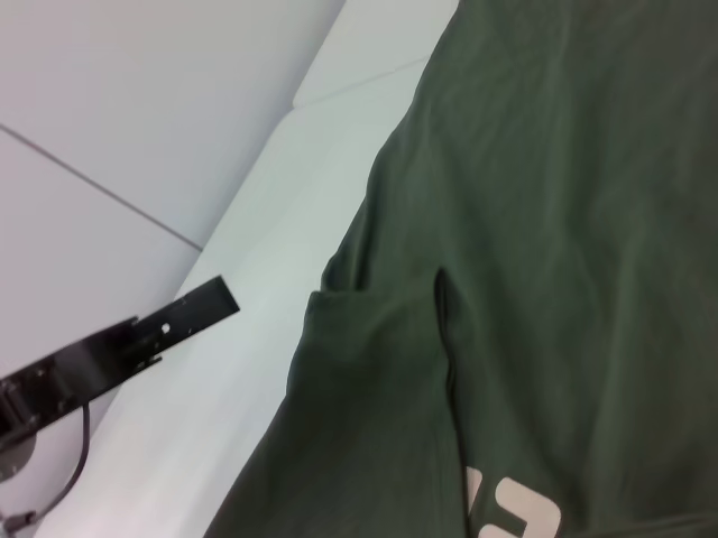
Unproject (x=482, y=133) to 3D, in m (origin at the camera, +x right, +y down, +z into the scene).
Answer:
(0.077, -0.092, 0.450)

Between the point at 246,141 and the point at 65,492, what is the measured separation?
1.480 feet

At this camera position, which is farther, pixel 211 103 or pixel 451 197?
pixel 211 103

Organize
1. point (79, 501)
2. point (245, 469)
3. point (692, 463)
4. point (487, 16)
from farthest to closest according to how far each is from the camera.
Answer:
point (79, 501) > point (487, 16) > point (245, 469) > point (692, 463)

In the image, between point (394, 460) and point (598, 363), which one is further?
point (394, 460)

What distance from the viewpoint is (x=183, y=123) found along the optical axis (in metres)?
0.822

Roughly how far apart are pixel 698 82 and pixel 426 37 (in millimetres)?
343

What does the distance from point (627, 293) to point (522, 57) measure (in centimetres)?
23.4

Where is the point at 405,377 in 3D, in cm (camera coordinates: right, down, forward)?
(2.1, 5.6, 36.5)

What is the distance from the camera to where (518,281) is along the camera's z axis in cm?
34.3

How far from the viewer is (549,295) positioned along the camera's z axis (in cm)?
32.2

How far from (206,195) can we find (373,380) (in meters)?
0.522

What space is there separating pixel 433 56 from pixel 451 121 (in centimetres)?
10.9

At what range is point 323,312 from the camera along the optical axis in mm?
428

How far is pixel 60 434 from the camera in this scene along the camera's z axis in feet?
2.525

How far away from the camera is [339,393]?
1.294ft

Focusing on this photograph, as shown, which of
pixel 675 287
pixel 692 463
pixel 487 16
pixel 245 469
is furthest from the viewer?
pixel 487 16

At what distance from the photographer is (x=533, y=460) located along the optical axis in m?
0.280

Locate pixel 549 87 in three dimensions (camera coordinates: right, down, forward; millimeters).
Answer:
(111, -112, 416)

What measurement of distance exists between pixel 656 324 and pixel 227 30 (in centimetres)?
71.7

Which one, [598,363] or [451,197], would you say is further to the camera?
[451,197]

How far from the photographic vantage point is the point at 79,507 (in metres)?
0.677

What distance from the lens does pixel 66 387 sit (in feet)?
0.934
